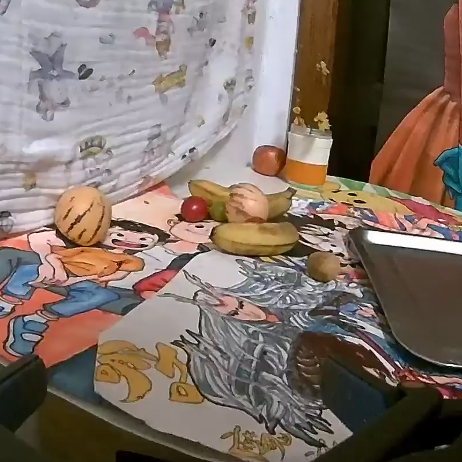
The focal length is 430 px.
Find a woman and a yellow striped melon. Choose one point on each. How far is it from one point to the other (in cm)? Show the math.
Woman: at (460, 140), depth: about 84.7 cm
Yellow striped melon: at (81, 213), depth: about 36.6 cm
Gap in the image plane: about 79.1 cm
Depth gap = 84.7 - 36.6 = 48.1 cm
Straight-line distance = sqrt(gap in the image plane^2 + depth gap^2) = sqrt(79.1^2 + 48.1^2) = 92.6 cm
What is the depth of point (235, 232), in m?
0.391
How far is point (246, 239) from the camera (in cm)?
39.1
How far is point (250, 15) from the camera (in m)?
0.623
